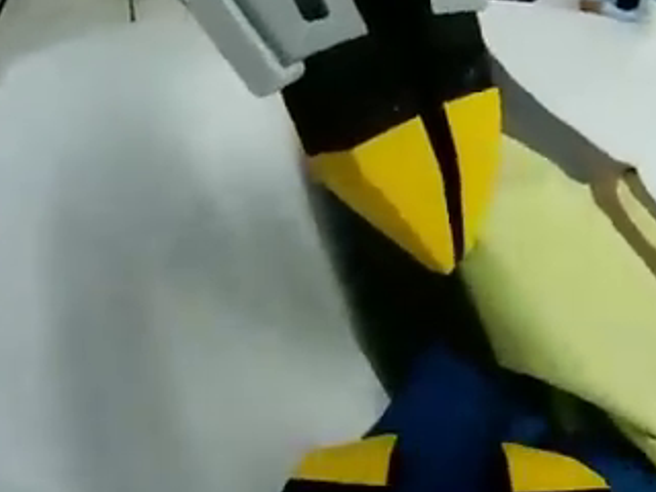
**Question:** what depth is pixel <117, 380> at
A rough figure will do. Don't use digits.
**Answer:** One hundred forty-one millimetres.

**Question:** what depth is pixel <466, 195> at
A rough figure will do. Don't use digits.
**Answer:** One hundred thirteen millimetres.

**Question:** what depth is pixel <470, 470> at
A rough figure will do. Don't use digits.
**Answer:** One hundred four millimetres.

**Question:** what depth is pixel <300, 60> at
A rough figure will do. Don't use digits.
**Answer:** Eighty-seven millimetres.

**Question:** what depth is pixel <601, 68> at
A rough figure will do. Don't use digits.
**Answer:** Three hundred ninety-nine millimetres.

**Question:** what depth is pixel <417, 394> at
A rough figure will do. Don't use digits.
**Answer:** One hundred twenty-six millimetres.

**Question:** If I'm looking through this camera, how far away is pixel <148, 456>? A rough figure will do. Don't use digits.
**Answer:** One hundred twenty-three millimetres.

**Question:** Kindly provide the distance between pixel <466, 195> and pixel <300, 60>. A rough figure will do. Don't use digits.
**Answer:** Fifty-eight millimetres.

